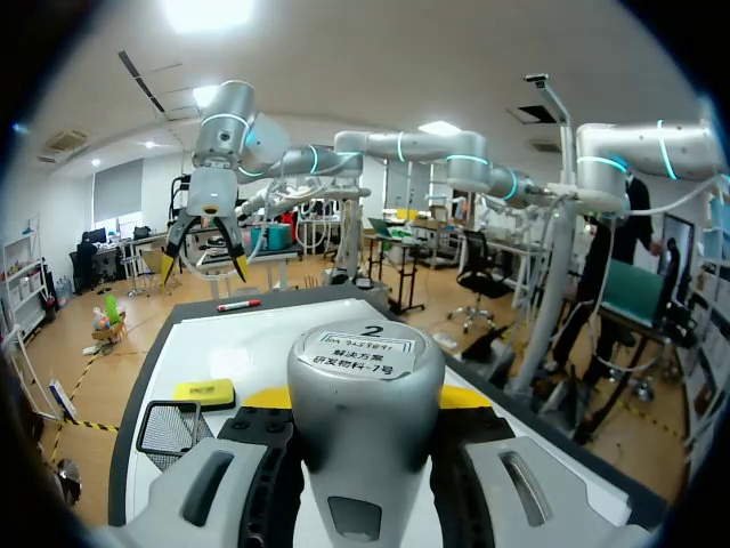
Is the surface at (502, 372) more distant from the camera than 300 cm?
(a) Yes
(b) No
b

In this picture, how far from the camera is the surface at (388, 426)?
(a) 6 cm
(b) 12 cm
a

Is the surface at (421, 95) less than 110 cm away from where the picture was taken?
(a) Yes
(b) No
b

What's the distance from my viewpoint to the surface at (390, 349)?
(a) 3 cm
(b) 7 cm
b

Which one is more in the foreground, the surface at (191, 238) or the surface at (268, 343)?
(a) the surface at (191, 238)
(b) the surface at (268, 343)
b

